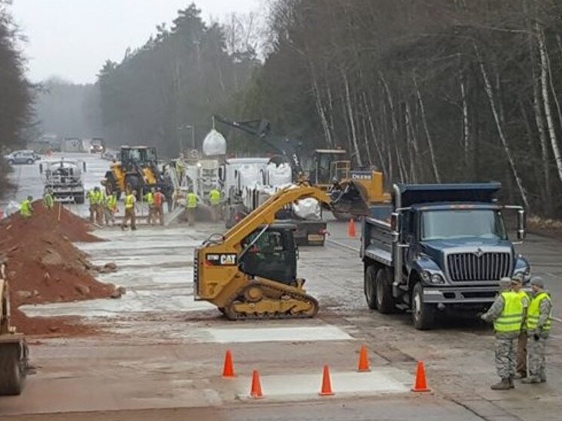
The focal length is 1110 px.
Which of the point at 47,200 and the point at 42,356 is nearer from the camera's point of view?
the point at 42,356

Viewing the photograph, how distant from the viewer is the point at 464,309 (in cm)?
2130

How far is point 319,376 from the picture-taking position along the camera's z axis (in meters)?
16.8

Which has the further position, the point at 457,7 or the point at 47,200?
the point at 47,200

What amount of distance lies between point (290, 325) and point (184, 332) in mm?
2191

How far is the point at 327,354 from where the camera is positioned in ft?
62.0

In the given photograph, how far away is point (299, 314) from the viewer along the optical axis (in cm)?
2334

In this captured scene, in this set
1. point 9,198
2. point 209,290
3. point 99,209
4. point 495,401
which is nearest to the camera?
point 495,401

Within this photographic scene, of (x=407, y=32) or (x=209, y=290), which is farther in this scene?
(x=407, y=32)

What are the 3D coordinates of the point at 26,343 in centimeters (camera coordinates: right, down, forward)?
(-446, 234, 1936)

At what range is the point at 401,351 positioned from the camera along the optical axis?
19.2 m

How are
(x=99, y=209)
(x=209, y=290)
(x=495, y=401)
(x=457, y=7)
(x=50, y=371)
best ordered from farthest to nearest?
(x=99, y=209), (x=457, y=7), (x=209, y=290), (x=50, y=371), (x=495, y=401)

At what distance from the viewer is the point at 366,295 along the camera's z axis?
83.3ft

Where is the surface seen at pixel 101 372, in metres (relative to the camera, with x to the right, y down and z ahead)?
(-2.82, 2.55, 17.39)

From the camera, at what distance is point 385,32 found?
5518 centimetres

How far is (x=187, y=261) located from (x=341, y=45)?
97.4ft

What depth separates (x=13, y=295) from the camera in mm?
27124

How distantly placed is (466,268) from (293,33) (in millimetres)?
53773

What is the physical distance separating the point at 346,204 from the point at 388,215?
2334 cm

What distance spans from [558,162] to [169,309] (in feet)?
75.6

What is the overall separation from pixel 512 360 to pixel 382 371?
2365mm

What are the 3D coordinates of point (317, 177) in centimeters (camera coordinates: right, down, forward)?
(180, -162, 5547)

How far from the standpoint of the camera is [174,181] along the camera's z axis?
6648 centimetres
